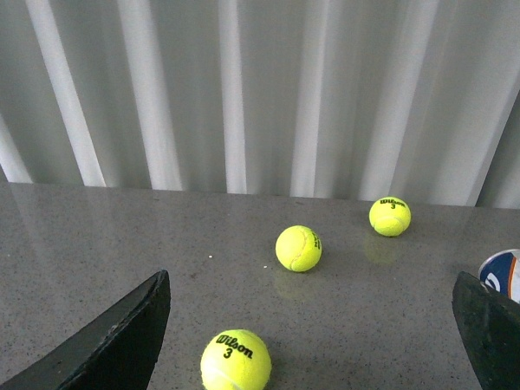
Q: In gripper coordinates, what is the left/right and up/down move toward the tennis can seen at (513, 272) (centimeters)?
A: 26.3 cm right, then 18.6 cm down
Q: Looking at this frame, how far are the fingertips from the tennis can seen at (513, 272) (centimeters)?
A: roughly 39.5 cm
